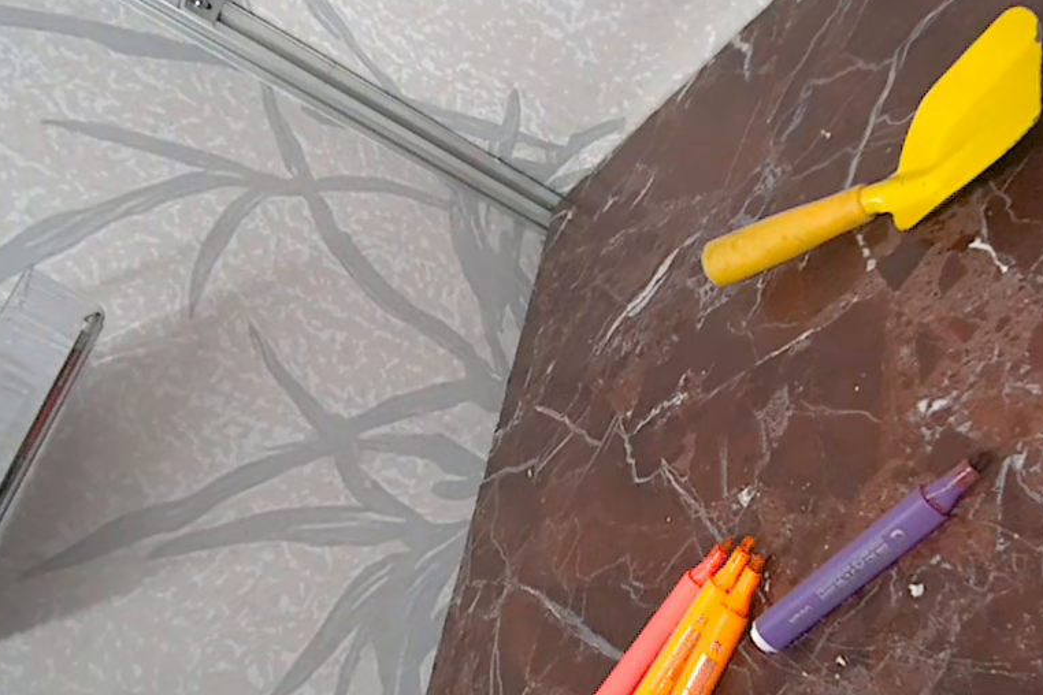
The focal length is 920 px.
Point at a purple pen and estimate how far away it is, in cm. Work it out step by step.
Location: (868, 560)
Edge pixels: (758, 648), (975, 468)
Span in the image = √((975 - 758)² + (648 - 468)²) = 282 px
Real span ≈ 11.4 cm
Depth = focal length · real span / span in the image = 920 · 11.4 / 282 = 37.2 cm
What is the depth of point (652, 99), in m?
0.786
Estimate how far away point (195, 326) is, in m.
0.781
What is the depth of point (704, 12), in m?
0.712
